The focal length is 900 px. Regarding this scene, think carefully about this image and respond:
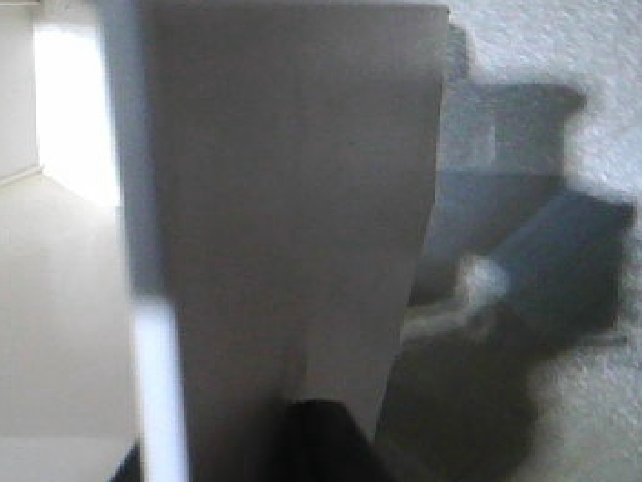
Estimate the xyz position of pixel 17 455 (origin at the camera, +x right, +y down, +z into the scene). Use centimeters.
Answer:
(-10.8, 7.7, 31.3)

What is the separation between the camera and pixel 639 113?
0.691 meters

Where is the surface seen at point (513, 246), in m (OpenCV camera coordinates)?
(0.152, 0.004, 0.730)

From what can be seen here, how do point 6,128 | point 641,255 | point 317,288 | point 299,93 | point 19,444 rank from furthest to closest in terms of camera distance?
point 641,255 → point 6,128 → point 19,444 → point 317,288 → point 299,93

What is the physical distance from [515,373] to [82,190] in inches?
14.83

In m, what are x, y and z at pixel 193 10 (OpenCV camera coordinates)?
(-0.013, -0.023, 0.089)

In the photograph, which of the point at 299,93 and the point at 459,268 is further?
the point at 459,268

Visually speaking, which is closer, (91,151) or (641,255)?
(91,151)

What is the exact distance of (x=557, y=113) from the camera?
2.320ft

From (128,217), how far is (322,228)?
0.067 m

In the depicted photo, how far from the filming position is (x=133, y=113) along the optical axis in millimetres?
81

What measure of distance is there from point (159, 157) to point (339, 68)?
0.240 ft

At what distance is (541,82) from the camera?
0.707 meters

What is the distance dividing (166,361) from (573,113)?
0.661m

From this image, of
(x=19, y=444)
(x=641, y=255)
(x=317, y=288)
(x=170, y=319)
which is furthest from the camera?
(x=641, y=255)

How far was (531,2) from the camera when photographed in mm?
703

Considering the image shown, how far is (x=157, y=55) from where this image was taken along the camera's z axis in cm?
8.2

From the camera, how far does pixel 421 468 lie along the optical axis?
0.752m

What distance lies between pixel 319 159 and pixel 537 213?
60.4 centimetres

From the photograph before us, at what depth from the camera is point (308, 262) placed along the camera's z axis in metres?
0.142

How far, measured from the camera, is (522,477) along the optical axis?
739mm

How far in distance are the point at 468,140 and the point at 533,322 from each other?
155 millimetres

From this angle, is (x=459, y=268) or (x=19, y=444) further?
(x=459, y=268)
